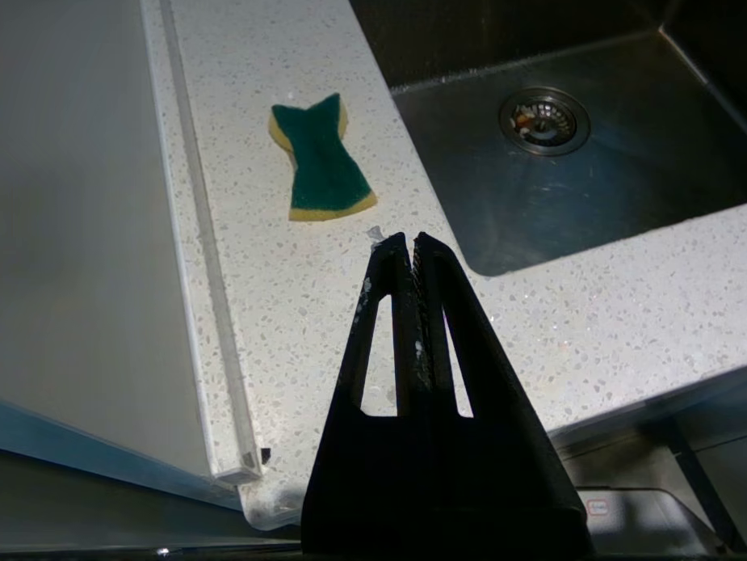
**Question:** Supposing the image were spun a quarter turn twice, would the sponge lie to the right or left of the round drain? Answer in JSON.
**Answer:** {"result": "right"}

**Question:** Dragging the mouse pointer from the sponge to the round drain in this image, which way would it move, right or left? Answer in JSON.
**Answer:** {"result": "right"}

